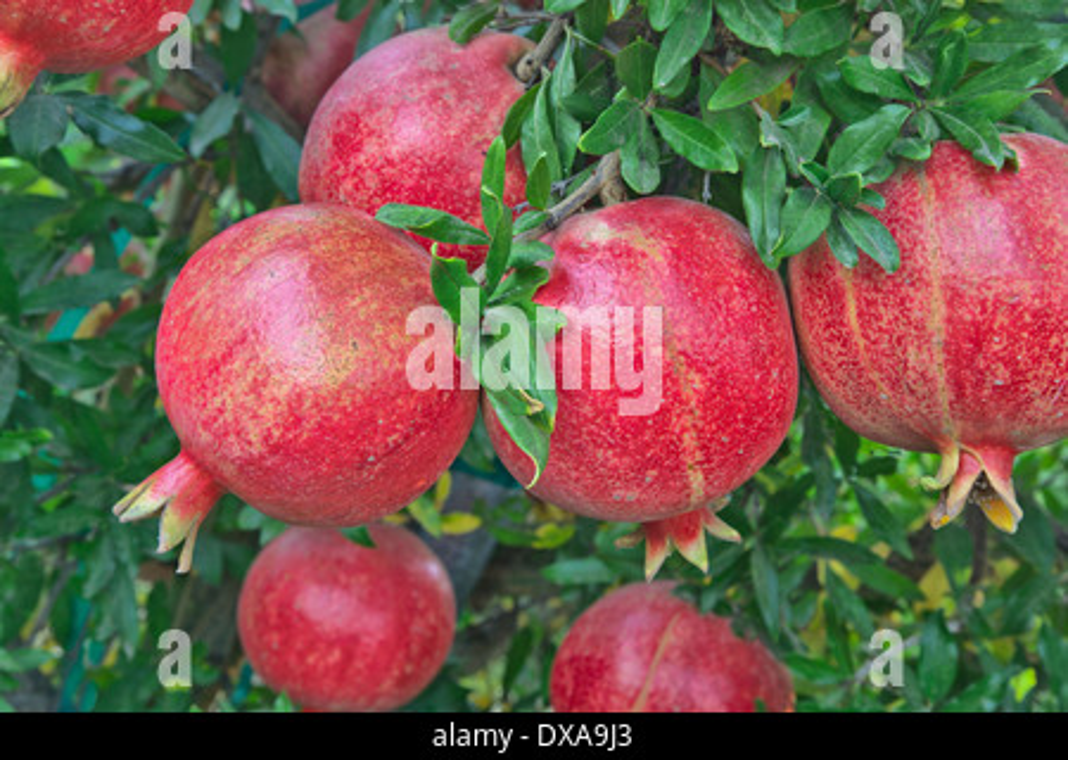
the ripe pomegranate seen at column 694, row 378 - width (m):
0.085
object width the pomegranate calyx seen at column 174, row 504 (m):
0.027
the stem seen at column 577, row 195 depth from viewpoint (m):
0.507
